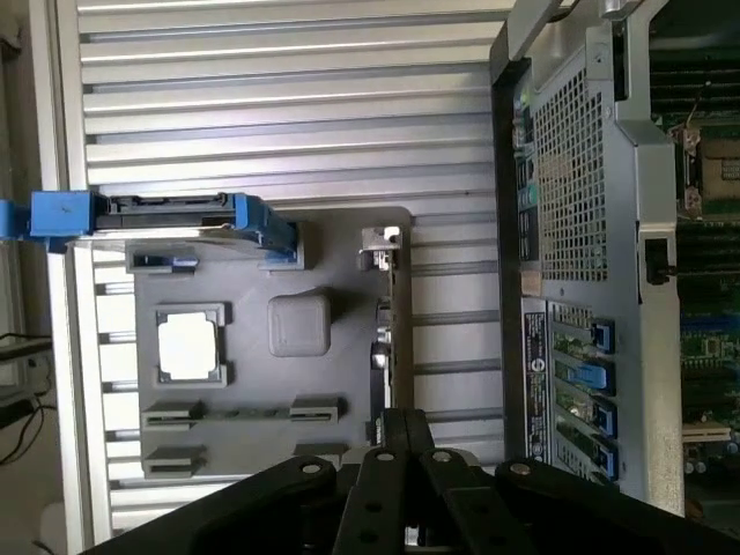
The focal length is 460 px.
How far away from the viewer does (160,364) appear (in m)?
0.345

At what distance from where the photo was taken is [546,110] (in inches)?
11.10

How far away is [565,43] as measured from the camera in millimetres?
254

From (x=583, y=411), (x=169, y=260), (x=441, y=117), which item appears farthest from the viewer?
(x=441, y=117)

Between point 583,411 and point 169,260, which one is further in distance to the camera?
point 169,260

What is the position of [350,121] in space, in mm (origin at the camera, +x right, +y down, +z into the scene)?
(-14, -128, 360)

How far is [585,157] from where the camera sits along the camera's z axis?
0.239 meters

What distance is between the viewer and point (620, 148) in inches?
7.92

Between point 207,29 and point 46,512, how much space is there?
140.4cm

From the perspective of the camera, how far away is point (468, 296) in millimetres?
362

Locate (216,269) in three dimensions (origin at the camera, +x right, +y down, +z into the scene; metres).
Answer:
(-0.119, -0.010, 0.356)

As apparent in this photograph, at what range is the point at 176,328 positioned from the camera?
1.129 feet

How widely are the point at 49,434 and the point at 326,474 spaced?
144.8 centimetres

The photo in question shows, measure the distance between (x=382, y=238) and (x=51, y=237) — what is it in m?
0.156

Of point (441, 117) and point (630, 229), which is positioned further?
point (441, 117)

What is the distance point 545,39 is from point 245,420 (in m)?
0.334

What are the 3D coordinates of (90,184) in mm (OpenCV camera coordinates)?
(-225, -79, 364)

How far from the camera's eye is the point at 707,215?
13.31 inches

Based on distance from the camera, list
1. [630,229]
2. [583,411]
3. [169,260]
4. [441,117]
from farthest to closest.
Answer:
1. [441,117]
2. [169,260]
3. [583,411]
4. [630,229]

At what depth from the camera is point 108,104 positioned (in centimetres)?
36.2

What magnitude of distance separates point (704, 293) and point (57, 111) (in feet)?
1.732

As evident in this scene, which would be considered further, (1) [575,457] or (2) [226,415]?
(2) [226,415]

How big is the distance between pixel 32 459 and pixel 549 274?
4.790 feet
